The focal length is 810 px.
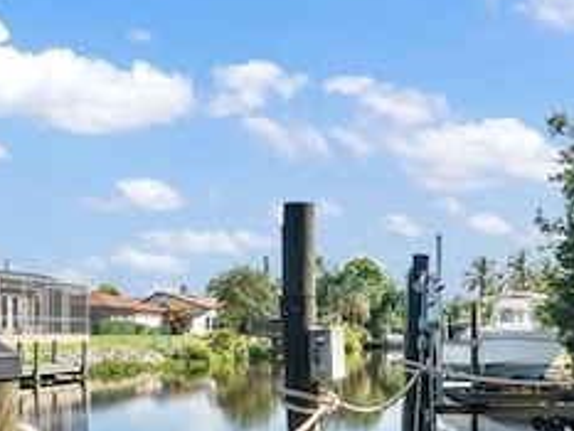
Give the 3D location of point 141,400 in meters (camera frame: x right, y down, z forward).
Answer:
(-3.62, 4.63, 19.64)

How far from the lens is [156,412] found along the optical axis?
55.5 ft

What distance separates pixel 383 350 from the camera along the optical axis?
51009 mm

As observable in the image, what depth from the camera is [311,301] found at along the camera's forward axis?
4518 millimetres

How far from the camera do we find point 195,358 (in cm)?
3204

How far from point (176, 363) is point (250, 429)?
17053mm

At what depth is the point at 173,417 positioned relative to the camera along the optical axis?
16.0m

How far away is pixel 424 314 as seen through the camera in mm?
7165

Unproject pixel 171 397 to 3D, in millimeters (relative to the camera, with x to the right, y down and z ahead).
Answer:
(-2996, 4748, 20414)

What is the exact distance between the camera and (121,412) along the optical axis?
16.9m

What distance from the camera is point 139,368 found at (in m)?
28.1

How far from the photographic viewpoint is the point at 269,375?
2952cm

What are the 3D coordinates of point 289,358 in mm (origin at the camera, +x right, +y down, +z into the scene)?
(15, 815, 4484)
